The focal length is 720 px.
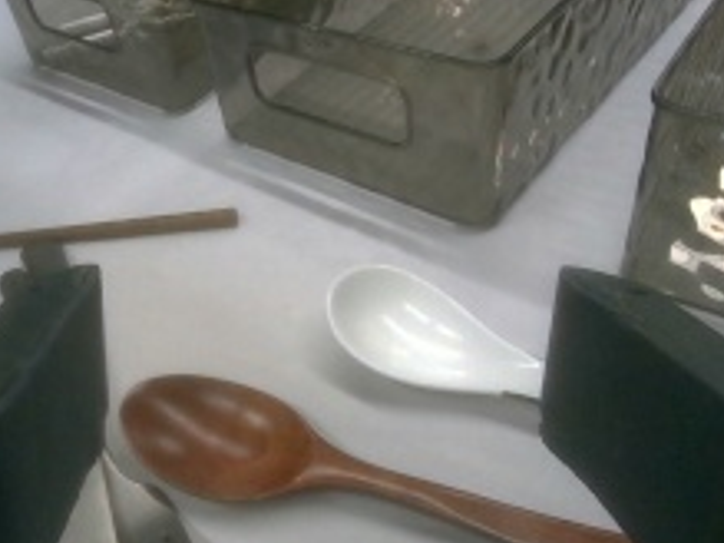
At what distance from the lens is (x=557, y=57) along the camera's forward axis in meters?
0.286

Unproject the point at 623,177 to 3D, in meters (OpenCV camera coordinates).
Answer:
(0.108, -0.040, 0.320)

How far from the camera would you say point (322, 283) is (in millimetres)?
289

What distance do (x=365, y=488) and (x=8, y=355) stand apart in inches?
6.28

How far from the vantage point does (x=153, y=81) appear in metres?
0.377

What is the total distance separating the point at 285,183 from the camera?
0.335 metres

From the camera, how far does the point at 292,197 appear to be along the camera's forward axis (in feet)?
1.077

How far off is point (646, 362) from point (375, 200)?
243mm

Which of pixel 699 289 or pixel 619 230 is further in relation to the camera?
pixel 619 230

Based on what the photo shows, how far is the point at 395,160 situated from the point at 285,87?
2.32 inches

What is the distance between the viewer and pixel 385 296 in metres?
0.261

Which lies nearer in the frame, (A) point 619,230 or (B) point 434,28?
(A) point 619,230

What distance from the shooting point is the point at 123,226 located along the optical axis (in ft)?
1.044

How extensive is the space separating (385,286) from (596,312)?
172 mm

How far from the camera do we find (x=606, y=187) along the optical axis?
316 millimetres

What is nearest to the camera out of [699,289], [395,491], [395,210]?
[395,491]

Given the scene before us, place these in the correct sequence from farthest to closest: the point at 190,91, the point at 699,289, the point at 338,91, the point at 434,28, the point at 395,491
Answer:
the point at 434,28 → the point at 190,91 → the point at 338,91 → the point at 699,289 → the point at 395,491

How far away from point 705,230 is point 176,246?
0.200 metres

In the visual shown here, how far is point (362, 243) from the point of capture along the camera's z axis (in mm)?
303

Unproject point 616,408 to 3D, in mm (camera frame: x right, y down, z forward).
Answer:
(29, 16, 89)

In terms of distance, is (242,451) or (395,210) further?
(395,210)

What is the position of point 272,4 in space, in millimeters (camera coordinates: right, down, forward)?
(-46, -135, 359)
